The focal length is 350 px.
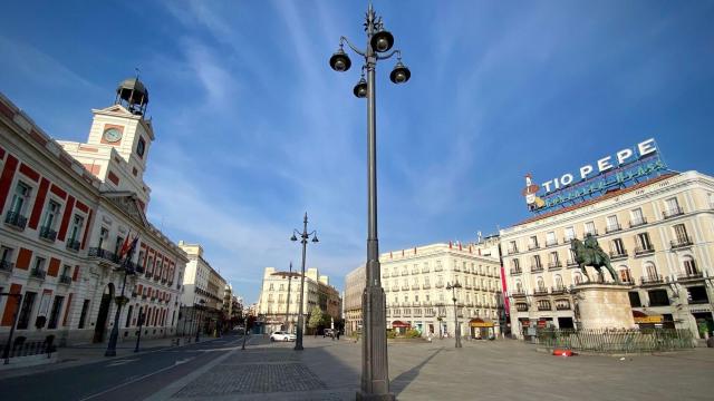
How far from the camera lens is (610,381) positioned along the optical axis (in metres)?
9.70

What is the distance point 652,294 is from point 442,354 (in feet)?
101

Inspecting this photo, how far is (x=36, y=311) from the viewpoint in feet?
72.1

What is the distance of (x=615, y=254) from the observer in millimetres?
41469

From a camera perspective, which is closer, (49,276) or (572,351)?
(572,351)

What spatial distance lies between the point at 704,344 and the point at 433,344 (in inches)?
890

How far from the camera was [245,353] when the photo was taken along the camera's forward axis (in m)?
24.0

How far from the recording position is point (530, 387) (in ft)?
29.6

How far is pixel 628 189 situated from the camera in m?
41.7

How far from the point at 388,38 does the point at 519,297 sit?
51.6 meters

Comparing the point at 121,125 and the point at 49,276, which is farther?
the point at 121,125

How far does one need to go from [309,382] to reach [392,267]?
63129 mm

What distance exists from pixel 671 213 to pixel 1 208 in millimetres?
54759

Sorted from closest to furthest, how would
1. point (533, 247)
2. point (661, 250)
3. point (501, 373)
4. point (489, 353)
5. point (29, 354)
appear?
point (501, 373) → point (29, 354) → point (489, 353) → point (661, 250) → point (533, 247)

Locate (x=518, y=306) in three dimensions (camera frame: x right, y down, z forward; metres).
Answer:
(23.43, 15.49, 51.19)

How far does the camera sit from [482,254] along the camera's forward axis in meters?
77.4

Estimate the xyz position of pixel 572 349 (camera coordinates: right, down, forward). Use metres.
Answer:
(11.50, 7.94, 18.77)

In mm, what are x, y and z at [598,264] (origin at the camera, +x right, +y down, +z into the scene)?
(13439, 3569, 19594)

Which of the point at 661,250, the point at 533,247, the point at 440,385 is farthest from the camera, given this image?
the point at 533,247

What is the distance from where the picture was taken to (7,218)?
19.2 m

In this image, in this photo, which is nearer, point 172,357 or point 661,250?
point 172,357

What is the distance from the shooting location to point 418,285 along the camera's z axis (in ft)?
221

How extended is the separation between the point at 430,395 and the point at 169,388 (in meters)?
7.29
